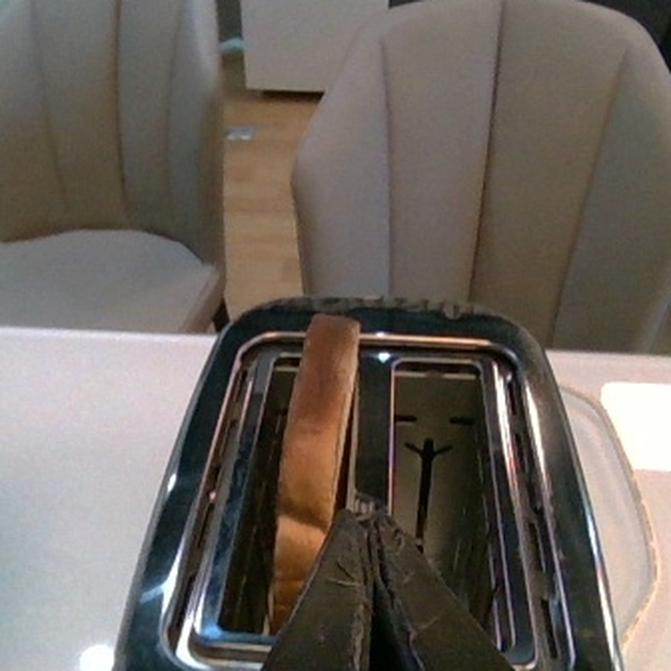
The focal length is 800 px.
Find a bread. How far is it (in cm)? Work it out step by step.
Pixel: (312, 448)
Edge pixels: (280, 469), (337, 478)
Span in pixels = √((337 − 280)² + (478 − 469)²) = 58 px
True span ≈ 1.9 cm
Distance = focal length × true span / span in pixels = 800 × 1.9 / 58 = 26.2 cm
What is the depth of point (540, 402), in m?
0.322
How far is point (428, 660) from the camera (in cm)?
7.2
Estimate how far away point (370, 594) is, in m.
0.082
